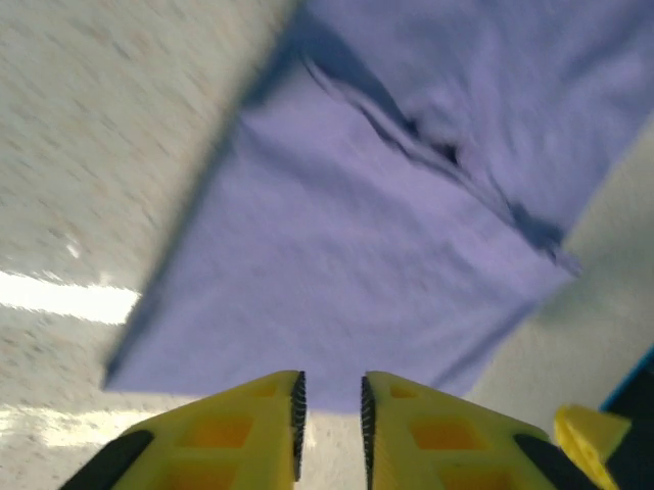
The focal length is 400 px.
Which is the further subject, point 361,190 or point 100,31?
point 361,190

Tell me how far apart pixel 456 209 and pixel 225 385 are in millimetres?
188

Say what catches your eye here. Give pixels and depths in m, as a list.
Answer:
- folded cloth (388, 255): 0.259 m

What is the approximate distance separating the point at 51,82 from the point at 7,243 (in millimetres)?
68

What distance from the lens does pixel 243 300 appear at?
0.22 meters

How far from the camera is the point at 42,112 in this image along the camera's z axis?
144 millimetres

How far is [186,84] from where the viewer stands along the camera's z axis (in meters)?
0.16

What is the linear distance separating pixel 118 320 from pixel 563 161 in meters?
0.31

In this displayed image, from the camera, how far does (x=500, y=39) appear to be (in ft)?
0.72

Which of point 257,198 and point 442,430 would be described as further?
point 257,198

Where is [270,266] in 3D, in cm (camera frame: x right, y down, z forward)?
(-3.2, 1.3, 22.2)

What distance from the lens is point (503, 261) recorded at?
0.32 m

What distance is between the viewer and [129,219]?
0.18m

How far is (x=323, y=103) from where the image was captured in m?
0.19

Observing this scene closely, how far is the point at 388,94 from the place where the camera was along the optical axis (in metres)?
0.20

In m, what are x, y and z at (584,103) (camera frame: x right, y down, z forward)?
(0.180, -0.099, 0.276)

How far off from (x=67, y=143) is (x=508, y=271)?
0.31m

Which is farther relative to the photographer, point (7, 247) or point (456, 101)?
point (456, 101)
